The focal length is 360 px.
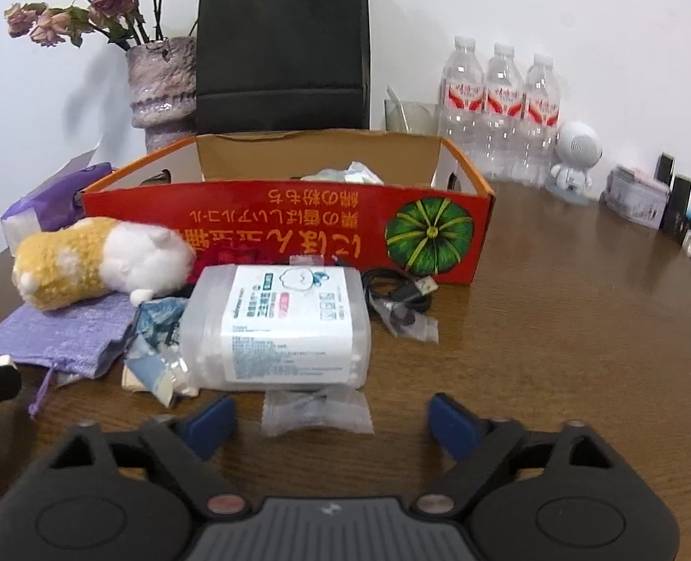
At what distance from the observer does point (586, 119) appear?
462 mm

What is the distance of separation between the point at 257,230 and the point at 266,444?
14.9 centimetres

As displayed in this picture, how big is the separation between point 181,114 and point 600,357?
600mm

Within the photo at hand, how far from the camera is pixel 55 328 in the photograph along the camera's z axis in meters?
0.17

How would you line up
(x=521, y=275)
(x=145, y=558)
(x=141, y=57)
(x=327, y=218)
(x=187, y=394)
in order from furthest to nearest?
(x=141, y=57) → (x=521, y=275) → (x=327, y=218) → (x=187, y=394) → (x=145, y=558)

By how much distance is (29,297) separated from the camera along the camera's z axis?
0.16 metres

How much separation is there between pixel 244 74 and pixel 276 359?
0.45m

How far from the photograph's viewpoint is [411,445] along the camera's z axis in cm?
14.0

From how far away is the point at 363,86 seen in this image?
417 millimetres

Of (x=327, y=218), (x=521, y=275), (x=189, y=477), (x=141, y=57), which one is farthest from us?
(x=141, y=57)

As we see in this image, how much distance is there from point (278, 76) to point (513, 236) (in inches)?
14.38

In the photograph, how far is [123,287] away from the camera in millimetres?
203

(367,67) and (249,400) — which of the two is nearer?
(249,400)

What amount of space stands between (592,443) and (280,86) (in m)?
0.51

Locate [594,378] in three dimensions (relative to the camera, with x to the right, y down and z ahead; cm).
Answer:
(15.1, 5.5, 16.9)

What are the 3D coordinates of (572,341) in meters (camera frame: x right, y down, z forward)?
(0.151, 0.036, 0.199)

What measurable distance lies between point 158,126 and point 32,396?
1.578 feet

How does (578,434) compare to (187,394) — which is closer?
(578,434)

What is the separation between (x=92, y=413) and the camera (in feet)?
0.46

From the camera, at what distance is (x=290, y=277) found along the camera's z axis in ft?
0.56

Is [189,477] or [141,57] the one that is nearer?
[189,477]

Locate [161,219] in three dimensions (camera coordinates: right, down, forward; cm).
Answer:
(-13.9, -4.9, 24.3)

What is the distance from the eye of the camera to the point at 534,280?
26.0 centimetres
